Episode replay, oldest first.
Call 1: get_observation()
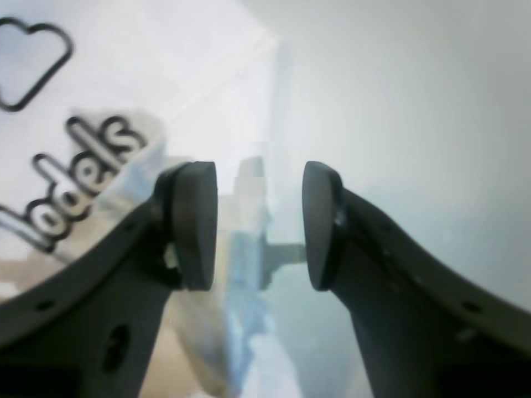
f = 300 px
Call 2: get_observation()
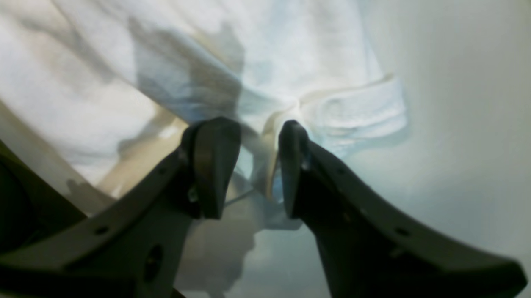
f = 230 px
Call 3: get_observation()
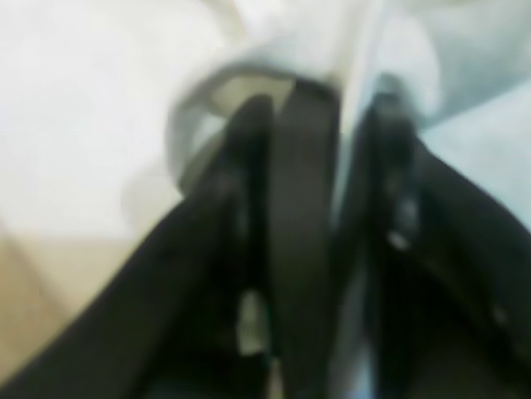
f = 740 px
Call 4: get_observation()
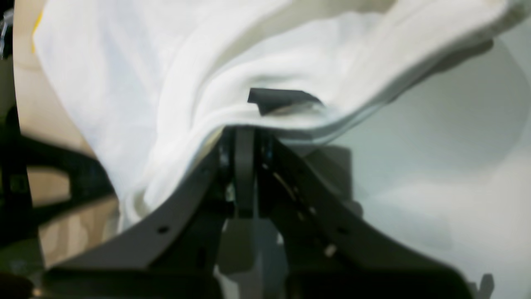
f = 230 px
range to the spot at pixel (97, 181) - 19.6 cm.
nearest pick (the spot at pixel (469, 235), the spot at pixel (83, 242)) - The spot at pixel (469, 235).
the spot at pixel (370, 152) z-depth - 11.7 cm.
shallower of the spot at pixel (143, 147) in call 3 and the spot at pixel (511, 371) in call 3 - The spot at pixel (511, 371) in call 3.
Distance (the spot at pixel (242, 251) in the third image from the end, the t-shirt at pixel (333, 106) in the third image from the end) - 11.8 cm.
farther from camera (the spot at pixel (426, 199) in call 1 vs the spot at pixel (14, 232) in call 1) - The spot at pixel (426, 199) in call 1.
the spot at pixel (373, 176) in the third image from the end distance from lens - 13.8 cm.
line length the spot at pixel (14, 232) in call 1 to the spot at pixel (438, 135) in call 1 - 24.4 cm.
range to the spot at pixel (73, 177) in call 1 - 15.7 cm.
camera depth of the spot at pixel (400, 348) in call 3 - 9.7 cm.
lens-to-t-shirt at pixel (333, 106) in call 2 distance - 10.9 cm.
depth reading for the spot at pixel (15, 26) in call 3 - 24.7 cm.
